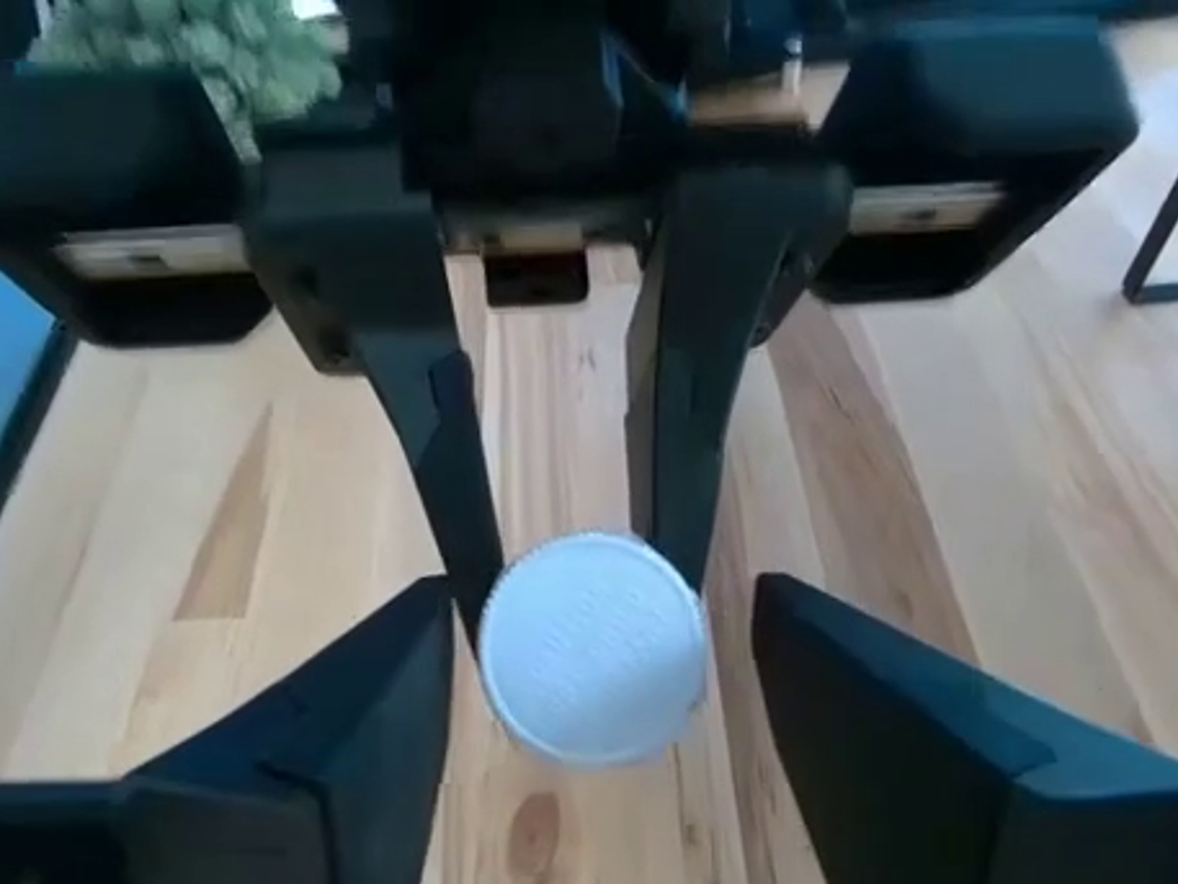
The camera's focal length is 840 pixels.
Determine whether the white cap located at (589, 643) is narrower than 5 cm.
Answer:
yep
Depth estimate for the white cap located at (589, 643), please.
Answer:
Around 9.5 cm.
